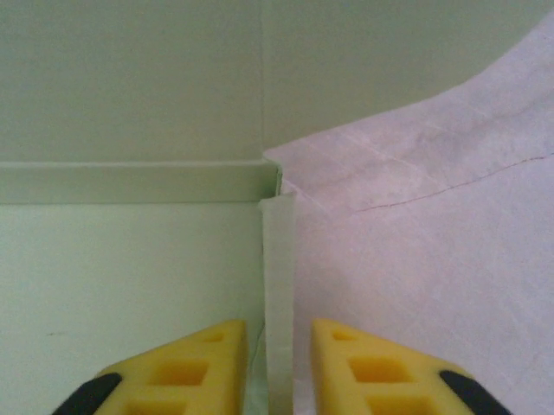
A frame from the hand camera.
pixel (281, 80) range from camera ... 4.1 inches
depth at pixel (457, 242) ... 4.2 inches
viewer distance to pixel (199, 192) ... 4.0 inches
